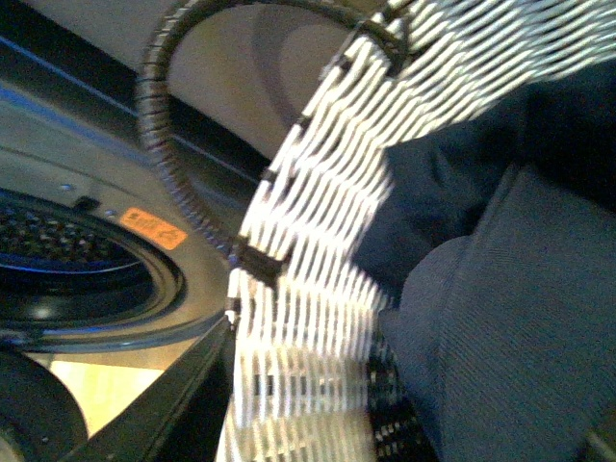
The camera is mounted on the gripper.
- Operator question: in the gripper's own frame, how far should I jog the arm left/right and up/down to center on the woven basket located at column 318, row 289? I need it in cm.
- left: 0.2 cm / down: 7.4 cm
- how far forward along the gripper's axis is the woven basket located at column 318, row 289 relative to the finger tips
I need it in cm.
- ~10.8 cm
